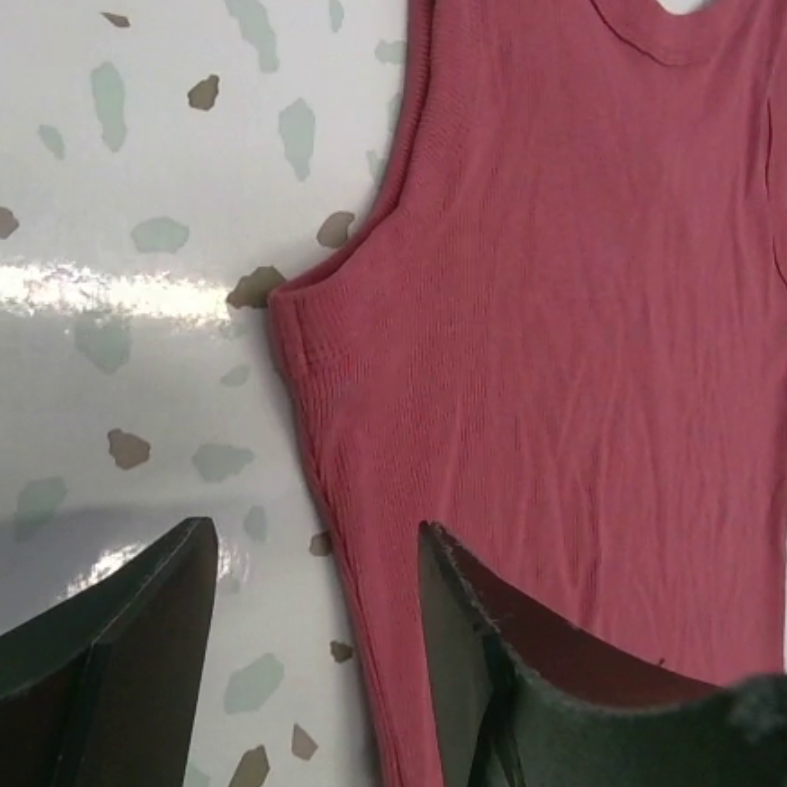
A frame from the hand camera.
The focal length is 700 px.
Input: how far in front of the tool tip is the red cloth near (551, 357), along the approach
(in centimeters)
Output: 10.8 cm forward.
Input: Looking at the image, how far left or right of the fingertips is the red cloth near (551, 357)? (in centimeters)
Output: 8.2 cm to the right, more or less.
